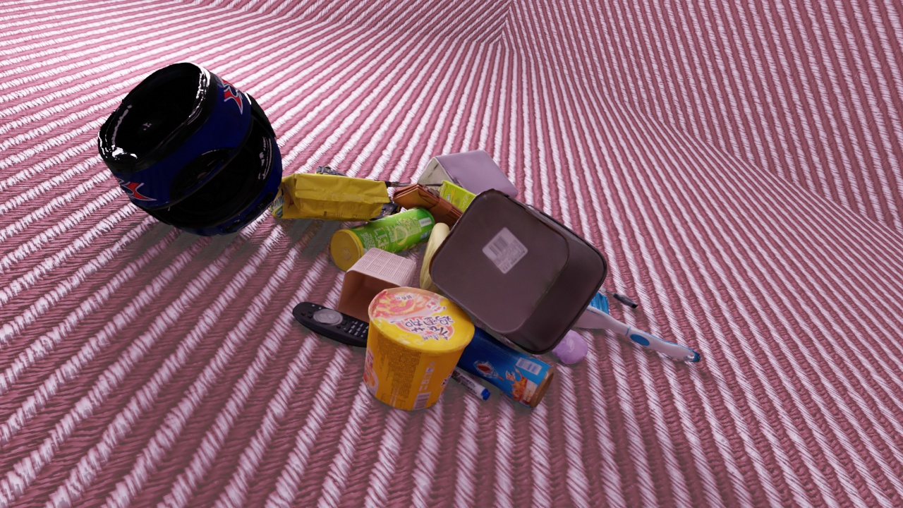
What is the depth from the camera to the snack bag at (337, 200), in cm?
112.5
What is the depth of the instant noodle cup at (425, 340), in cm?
83.7
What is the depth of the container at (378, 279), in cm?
97.1
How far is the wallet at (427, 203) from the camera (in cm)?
123.7
